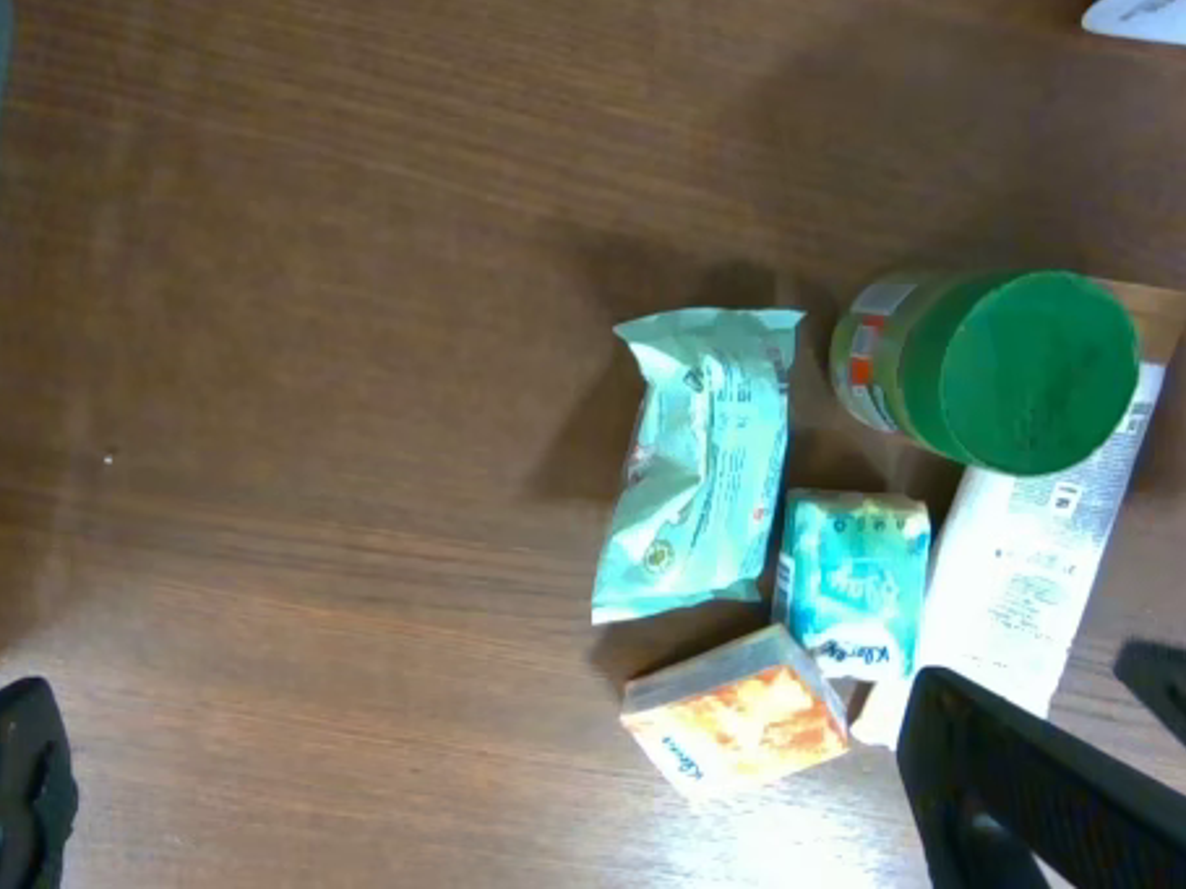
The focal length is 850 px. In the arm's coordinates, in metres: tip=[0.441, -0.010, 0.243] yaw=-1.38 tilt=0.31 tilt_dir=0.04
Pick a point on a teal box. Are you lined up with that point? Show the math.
Teal box: at (856, 535)
Spot straight below the gripper: (458, 412)
Offset right in the picture ≈ 0.155 m
Offset up in the picture ≈ -0.044 m
Picture right, in the arm's axes = (cos(yaw), sin(yaw)) = (cos(-1.38), sin(-1.38)) = (0.190, -0.982)
Picture up, in the arm's axes = (-sin(yaw), cos(yaw)) = (0.982, 0.190)
Move = offset right * picture right + offset up * picture up = 0.155 * (0.190, -0.982) + (-0.044) * (0.982, 0.190) = (-0.014, -0.161) m
New position = tip + move = (0.441, -0.010) + (-0.014, -0.161) = (0.427, -0.171) m
Length of the move = sqrt((-0.014)^2 + (-0.161)^2) = 0.162 m
Lined up (within 0.02 m)? 0.162 >= 0.02, so no
